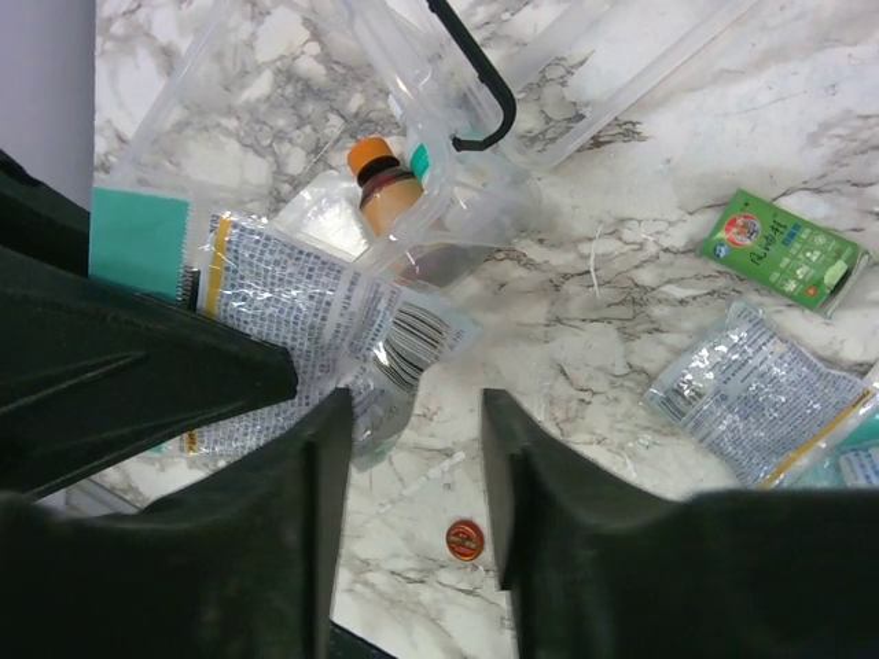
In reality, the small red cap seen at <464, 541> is 0.024 m wide.
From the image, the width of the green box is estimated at 0.032 m.
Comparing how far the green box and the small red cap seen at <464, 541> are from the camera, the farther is the small red cap.
